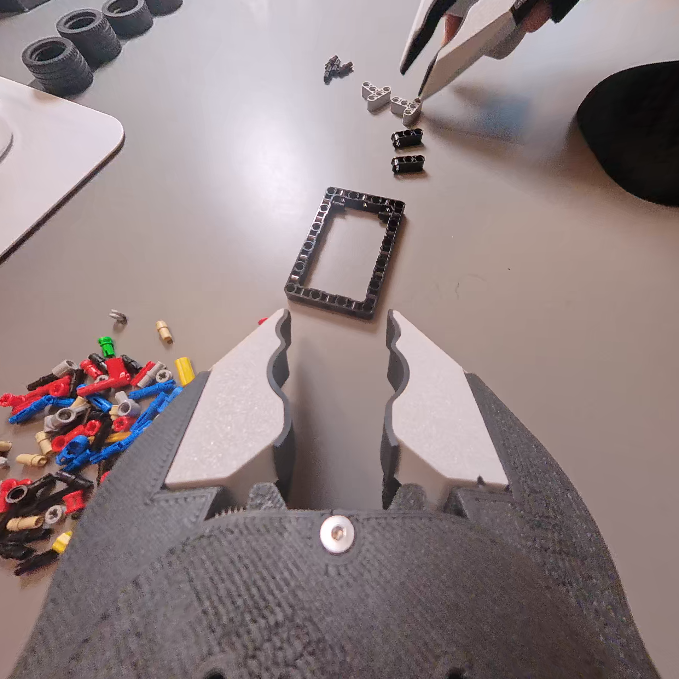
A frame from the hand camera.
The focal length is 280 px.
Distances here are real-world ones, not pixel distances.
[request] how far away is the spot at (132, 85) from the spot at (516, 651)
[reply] 410 millimeters
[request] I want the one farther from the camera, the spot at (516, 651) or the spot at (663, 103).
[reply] the spot at (663, 103)
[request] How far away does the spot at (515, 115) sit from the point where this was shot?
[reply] 229 millimeters
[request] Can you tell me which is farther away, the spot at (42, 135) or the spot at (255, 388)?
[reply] the spot at (42, 135)
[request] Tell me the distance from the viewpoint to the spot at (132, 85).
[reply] 259 millimeters
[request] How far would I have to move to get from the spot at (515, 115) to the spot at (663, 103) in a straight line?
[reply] 92 millimeters
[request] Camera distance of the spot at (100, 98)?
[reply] 254 millimeters
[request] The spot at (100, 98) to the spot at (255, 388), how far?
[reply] 340 millimeters
